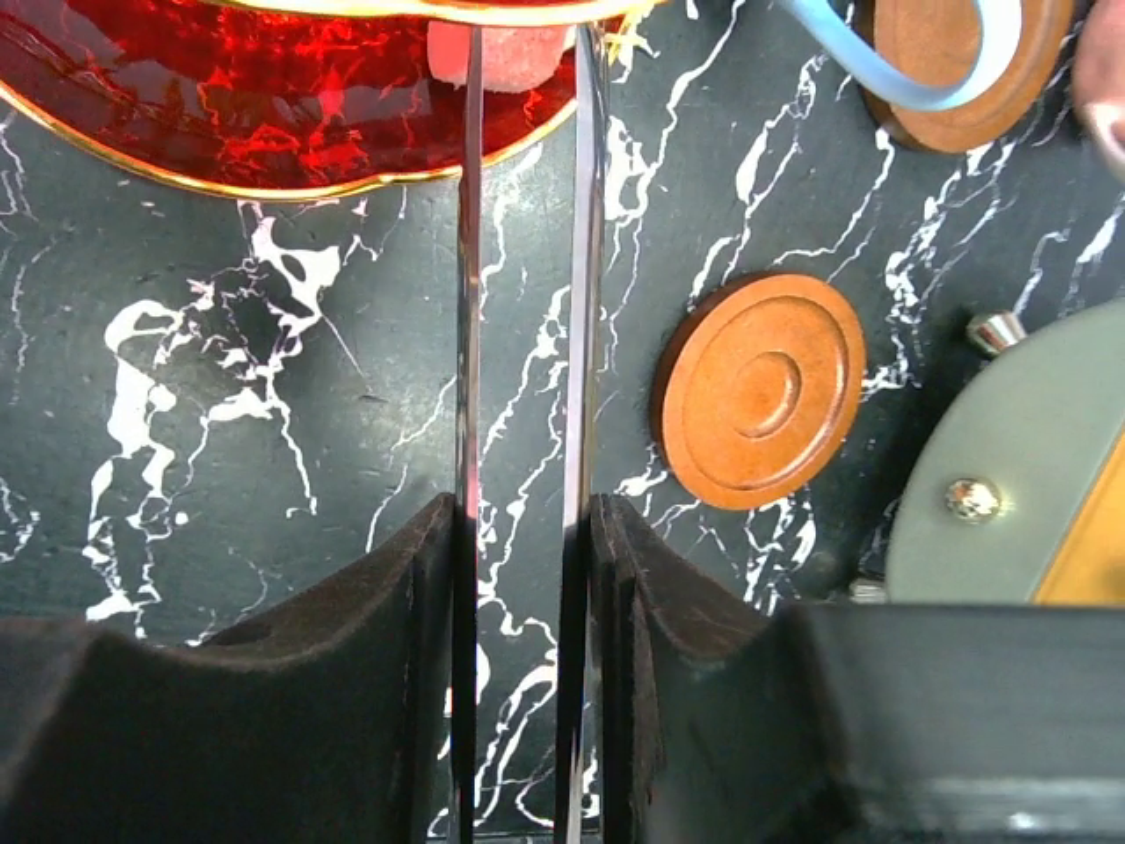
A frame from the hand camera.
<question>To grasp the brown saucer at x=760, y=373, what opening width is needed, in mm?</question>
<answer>107</answer>
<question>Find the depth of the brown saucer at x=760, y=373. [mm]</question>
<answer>308</answer>
